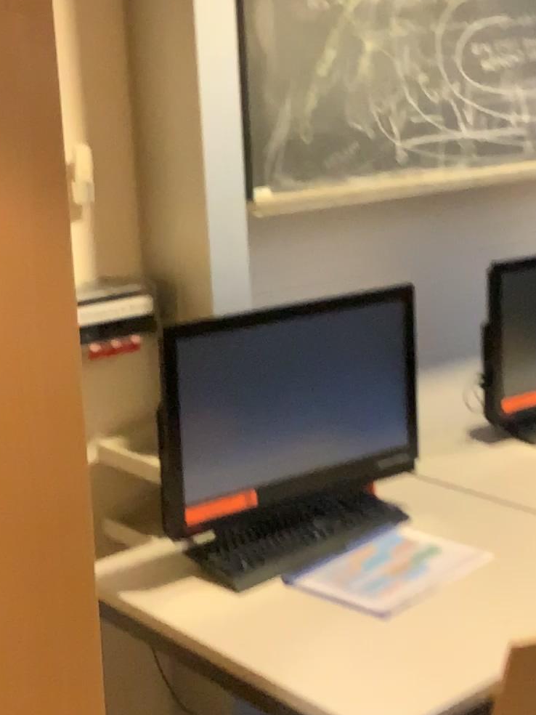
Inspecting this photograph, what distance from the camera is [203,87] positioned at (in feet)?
7.48

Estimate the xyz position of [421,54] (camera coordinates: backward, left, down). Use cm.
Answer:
(-265, -36, -70)

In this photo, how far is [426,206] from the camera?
3.08 metres

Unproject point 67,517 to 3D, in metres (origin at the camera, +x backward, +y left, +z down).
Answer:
(-1.29, 0.22, 0.17)

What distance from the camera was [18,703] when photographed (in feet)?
4.18

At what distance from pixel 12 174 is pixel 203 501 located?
1.10 metres

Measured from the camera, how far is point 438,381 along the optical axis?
3180 millimetres

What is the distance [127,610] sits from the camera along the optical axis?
205 centimetres

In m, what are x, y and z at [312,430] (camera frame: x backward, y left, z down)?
(-2.28, -0.09, 0.14)

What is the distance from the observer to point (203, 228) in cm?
236

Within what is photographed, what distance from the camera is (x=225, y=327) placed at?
216cm

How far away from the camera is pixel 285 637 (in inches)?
74.4

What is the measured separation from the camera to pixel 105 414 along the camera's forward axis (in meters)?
2.57
